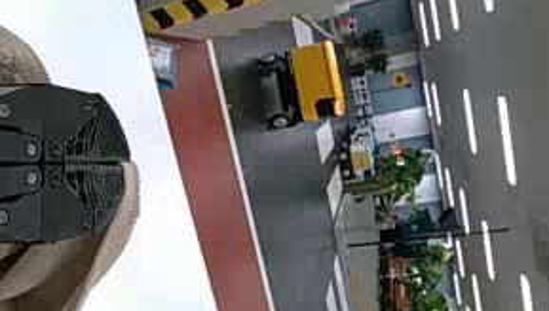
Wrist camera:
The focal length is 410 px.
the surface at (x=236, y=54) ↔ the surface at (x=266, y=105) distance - 0.81 metres.
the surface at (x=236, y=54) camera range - 3.57 metres.
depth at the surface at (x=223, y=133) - 2.95 metres.
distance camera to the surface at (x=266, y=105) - 4.24 metres.
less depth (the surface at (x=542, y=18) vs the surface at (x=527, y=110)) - The surface at (x=542, y=18).
